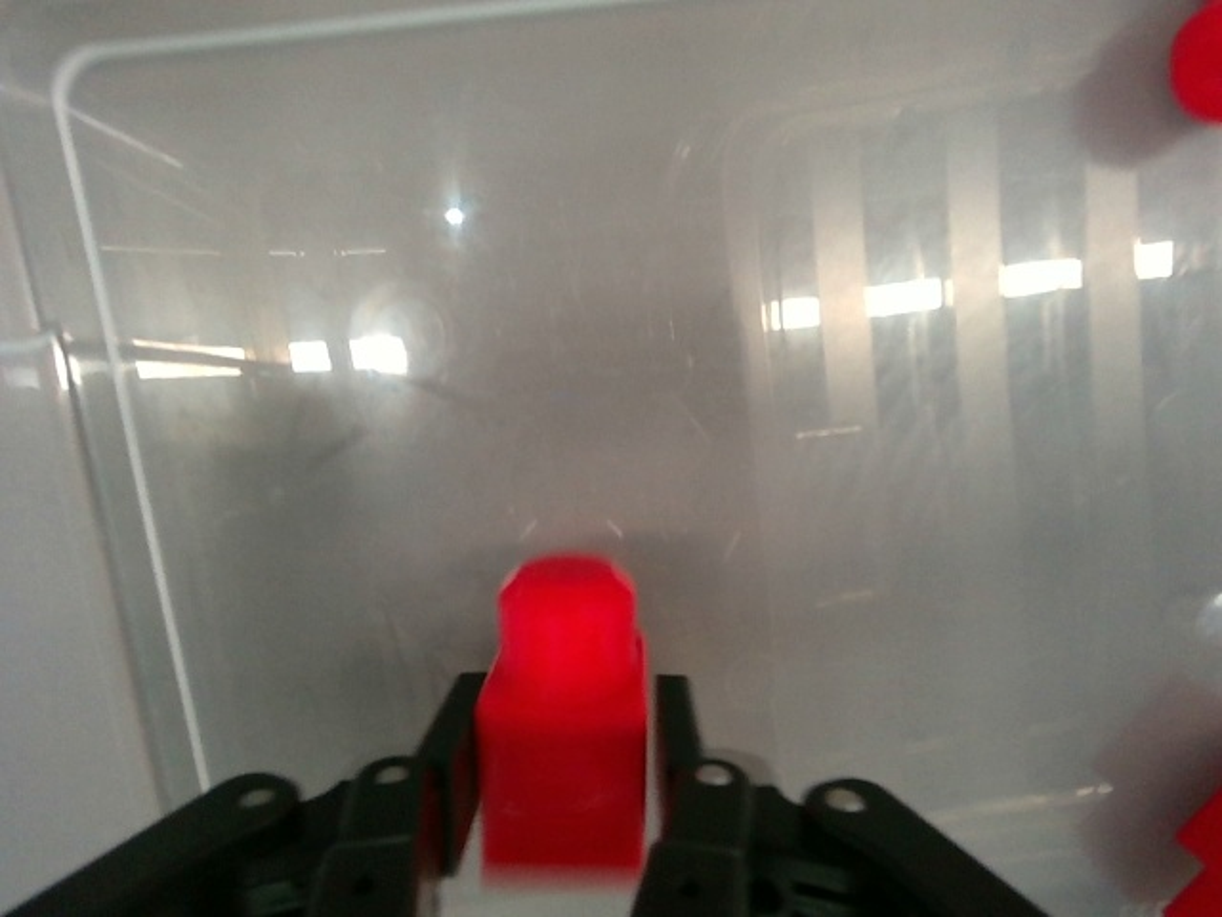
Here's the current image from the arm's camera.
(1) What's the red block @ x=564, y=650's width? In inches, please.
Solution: The red block @ x=564, y=650: about 1.2 inches.
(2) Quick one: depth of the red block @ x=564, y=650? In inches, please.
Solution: Depth: 5.4 inches.
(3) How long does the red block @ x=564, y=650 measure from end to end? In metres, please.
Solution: Best guess, 0.058 metres.
